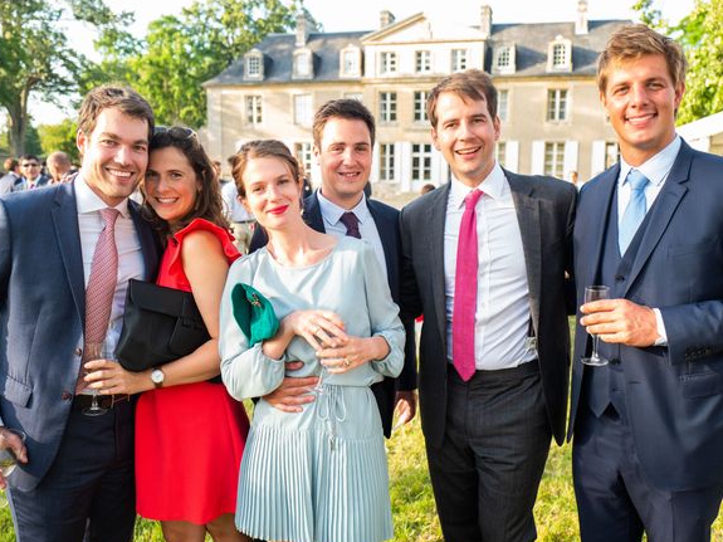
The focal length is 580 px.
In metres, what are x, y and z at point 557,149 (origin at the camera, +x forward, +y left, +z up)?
(35.72, -11.99, 7.45)

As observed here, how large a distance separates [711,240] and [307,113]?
38.9 m

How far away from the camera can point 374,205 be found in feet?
10.8

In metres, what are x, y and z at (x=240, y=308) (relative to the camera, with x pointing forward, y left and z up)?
(2.32, 0.48, -0.15)

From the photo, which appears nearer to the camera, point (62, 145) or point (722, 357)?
point (722, 357)

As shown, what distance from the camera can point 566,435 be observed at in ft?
9.36

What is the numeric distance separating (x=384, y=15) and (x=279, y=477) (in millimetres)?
40669

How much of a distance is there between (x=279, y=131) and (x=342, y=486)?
39.0m

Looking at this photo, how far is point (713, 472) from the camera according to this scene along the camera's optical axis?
2.32m

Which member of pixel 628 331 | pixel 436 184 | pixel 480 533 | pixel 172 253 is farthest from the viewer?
pixel 436 184

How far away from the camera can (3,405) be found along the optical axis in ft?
8.10

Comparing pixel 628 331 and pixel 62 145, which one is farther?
pixel 62 145

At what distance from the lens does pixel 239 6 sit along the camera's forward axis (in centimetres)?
4520

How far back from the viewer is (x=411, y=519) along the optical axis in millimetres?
4146

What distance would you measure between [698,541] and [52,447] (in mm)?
2669

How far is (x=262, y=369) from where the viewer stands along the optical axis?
2300 mm

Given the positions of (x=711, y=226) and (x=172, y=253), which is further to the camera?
(x=172, y=253)

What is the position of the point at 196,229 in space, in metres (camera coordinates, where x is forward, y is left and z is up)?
(2.59, 0.73, 0.18)

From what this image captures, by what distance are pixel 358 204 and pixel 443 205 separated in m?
0.49

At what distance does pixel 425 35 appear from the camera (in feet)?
121

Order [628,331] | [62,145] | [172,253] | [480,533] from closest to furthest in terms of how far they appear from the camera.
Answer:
[628,331] < [172,253] < [480,533] < [62,145]

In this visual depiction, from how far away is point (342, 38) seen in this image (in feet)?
132

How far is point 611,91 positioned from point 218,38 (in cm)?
4721
